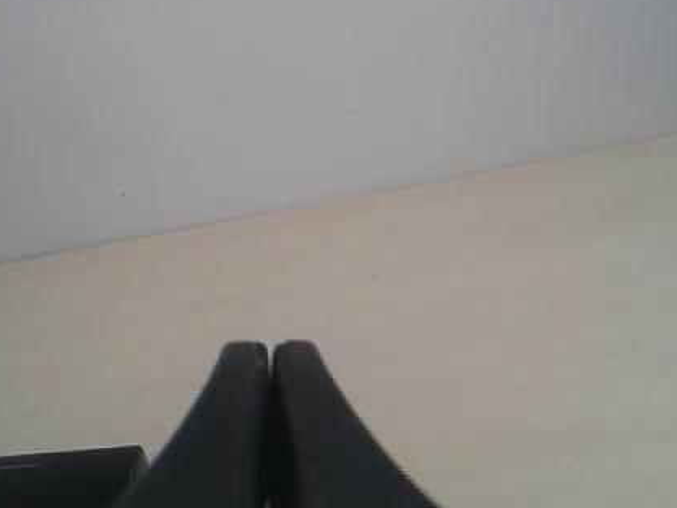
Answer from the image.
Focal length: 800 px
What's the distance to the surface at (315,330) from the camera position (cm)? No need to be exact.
53cm
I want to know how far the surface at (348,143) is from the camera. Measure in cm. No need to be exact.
67cm
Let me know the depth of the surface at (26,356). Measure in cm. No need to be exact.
55cm
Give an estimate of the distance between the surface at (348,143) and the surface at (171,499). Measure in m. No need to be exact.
0.60m
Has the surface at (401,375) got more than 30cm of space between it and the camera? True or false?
true
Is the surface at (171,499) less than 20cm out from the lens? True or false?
true
